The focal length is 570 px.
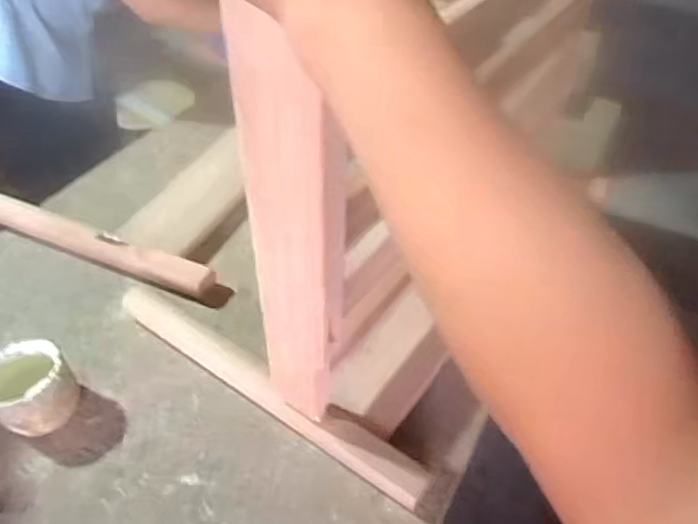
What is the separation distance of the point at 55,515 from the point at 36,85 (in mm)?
894

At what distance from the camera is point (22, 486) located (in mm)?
634

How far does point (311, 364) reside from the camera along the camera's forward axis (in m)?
0.538

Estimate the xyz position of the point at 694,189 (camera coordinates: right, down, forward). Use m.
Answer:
(1.219, -0.256, 1.990)

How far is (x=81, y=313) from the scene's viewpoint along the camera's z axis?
2.652 feet

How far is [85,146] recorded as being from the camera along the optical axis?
1.720m

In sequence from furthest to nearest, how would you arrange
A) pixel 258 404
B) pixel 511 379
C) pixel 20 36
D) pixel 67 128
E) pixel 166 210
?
1. pixel 67 128
2. pixel 20 36
3. pixel 166 210
4. pixel 258 404
5. pixel 511 379

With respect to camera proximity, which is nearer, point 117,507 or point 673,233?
point 117,507

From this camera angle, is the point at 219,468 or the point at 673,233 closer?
the point at 219,468

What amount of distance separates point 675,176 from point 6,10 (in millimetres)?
2026

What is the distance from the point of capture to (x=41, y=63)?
3.765 feet

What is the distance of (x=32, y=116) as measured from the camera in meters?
1.632

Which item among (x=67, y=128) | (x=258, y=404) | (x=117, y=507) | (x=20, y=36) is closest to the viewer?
(x=117, y=507)

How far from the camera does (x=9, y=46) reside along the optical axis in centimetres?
107.9

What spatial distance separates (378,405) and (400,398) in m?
0.030

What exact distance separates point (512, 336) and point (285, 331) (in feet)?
1.063

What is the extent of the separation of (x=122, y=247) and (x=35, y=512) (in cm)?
36.7

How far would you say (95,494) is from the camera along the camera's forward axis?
62.6 cm

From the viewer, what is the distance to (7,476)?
0.645 meters

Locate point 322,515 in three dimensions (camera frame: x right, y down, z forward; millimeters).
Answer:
(-28, 273, 611)

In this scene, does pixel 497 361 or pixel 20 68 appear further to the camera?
pixel 20 68

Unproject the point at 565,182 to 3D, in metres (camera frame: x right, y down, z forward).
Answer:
(0.087, -0.032, 0.227)

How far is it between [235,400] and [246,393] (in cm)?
3.3
